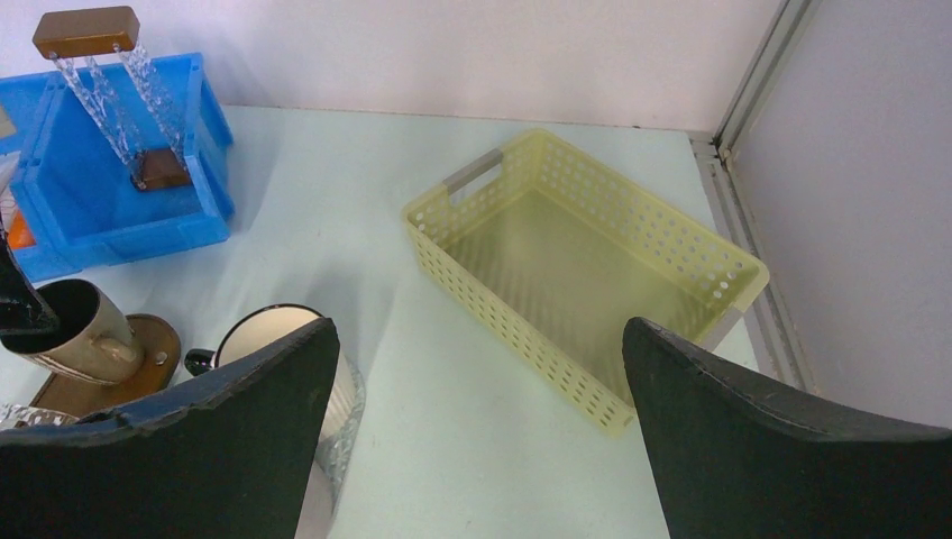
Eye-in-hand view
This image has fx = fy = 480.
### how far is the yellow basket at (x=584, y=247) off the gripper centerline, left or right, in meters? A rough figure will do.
0.12 right

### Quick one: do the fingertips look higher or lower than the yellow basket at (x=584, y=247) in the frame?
lower

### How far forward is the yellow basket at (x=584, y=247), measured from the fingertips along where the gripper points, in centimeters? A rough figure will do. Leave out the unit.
29

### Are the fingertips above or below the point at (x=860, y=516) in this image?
above

